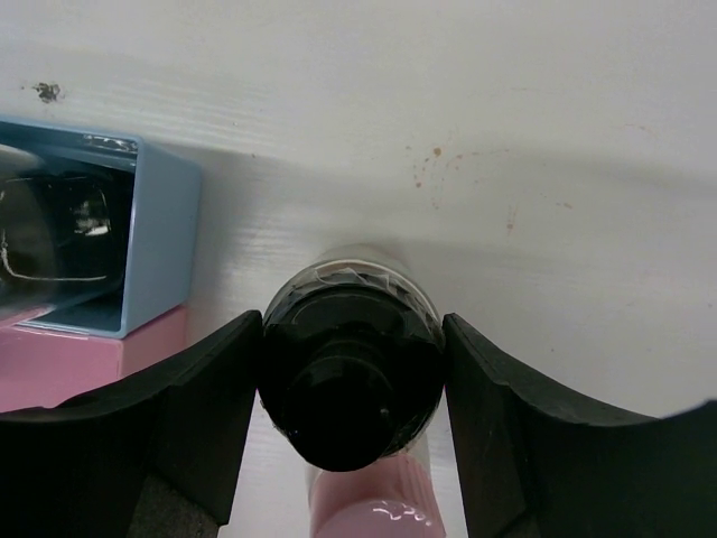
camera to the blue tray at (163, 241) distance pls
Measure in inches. I'd estimate 7.2 in.
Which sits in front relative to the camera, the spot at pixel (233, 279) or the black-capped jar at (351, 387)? The nearer one is the black-capped jar at (351, 387).
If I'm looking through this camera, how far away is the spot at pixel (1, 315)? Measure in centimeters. Maybe 13.1 cm.
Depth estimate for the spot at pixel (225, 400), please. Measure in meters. That's 0.109 m.
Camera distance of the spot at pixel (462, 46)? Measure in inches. Approximately 8.9 in.
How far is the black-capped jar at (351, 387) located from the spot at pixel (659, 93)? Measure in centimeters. Best guess: 24.3 cm.
